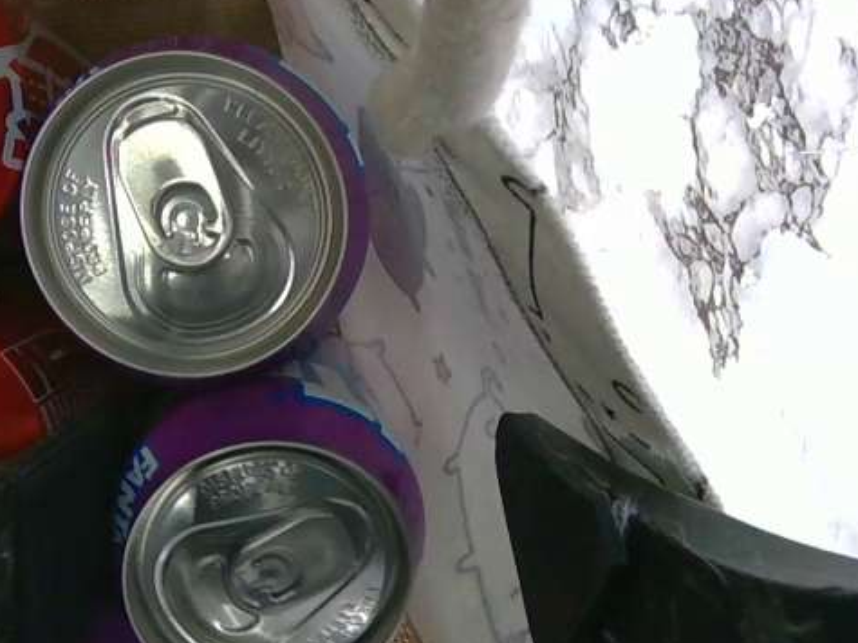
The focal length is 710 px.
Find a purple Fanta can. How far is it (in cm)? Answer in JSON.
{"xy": [270, 510], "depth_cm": 12.8}
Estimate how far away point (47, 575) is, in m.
0.110
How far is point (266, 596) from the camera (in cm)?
13.2
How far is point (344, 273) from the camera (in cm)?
12.7
